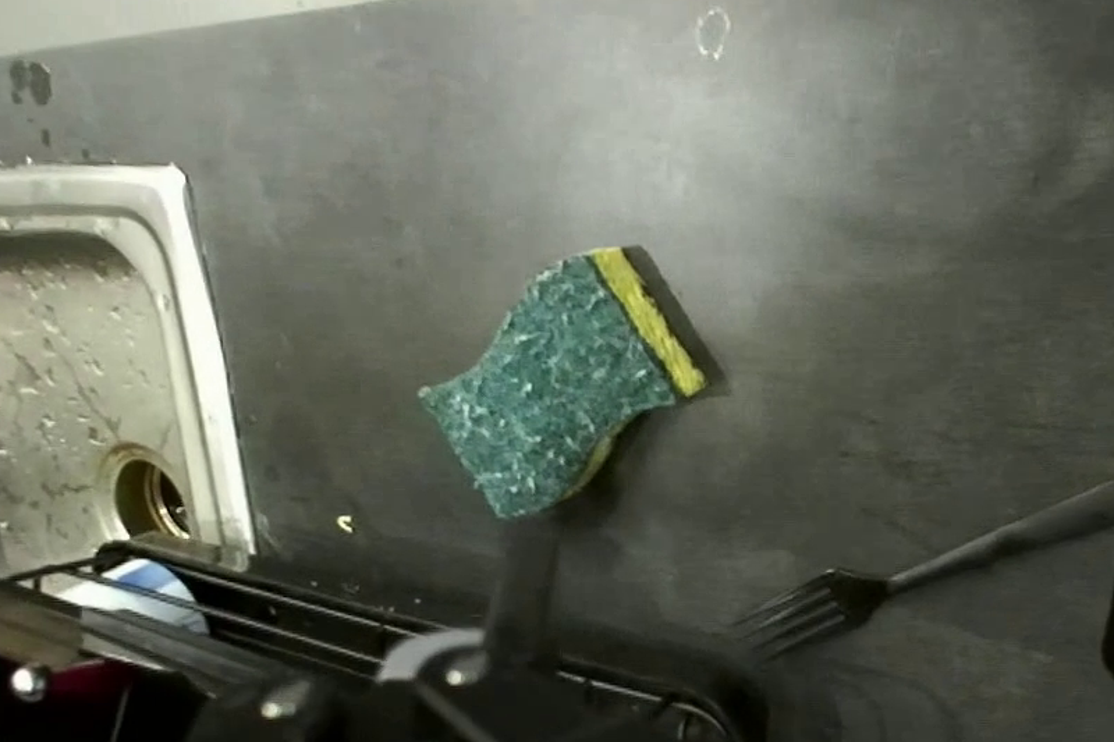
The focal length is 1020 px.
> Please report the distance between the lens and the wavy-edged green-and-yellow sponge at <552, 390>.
41.2 centimetres
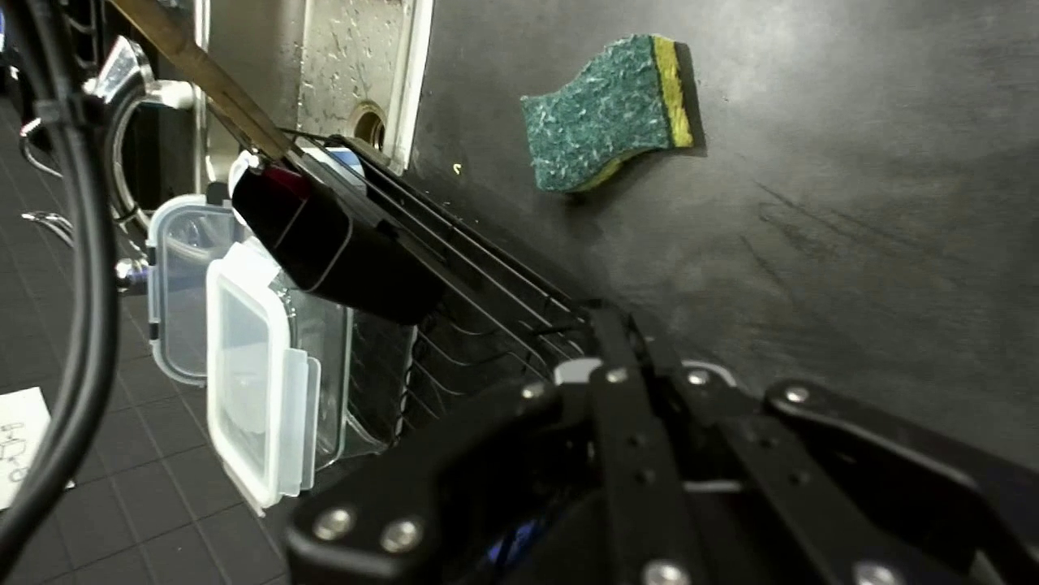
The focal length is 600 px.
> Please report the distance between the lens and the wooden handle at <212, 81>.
28.7 centimetres
